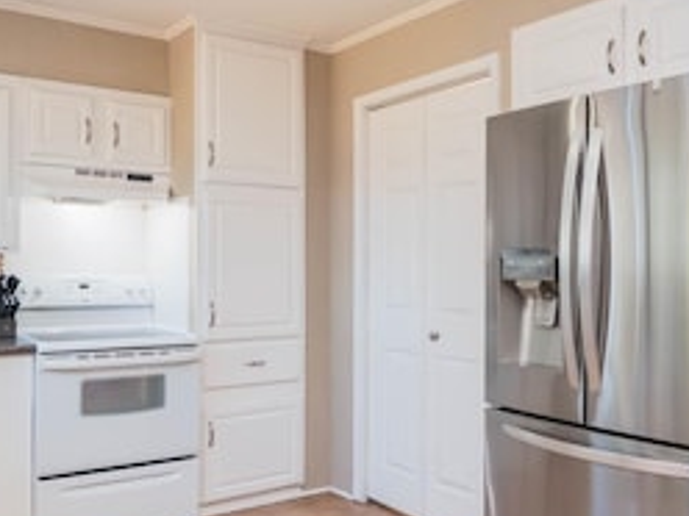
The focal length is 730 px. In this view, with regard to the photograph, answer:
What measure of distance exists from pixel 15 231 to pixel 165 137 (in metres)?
0.92

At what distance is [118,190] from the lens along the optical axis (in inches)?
138

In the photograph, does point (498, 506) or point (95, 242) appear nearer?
point (498, 506)

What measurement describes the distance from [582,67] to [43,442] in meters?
2.62

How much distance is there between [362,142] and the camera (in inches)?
153

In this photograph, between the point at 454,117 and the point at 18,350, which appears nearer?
the point at 18,350

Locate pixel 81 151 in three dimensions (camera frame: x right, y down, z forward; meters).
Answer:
(-1.30, -0.53, 3.43)

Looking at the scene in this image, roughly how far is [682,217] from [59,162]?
2612 millimetres

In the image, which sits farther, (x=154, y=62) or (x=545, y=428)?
(x=154, y=62)

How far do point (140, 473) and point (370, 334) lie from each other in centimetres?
138

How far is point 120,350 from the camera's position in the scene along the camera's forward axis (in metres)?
3.16

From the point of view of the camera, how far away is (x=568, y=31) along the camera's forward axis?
2.87m

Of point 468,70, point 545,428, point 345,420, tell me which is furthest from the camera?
point 345,420

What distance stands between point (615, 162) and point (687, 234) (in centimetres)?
31

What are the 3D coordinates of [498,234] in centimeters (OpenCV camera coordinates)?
(54, -9, 275)

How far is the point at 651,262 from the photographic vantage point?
90.2 inches

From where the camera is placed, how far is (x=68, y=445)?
3023 mm

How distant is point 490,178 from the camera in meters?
2.79

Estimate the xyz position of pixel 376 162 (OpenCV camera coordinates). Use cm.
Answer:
(14, -51, 388)

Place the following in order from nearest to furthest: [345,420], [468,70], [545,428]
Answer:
1. [545,428]
2. [468,70]
3. [345,420]

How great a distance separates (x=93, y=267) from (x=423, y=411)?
184 cm

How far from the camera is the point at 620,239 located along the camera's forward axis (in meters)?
2.36

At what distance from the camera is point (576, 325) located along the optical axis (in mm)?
2449
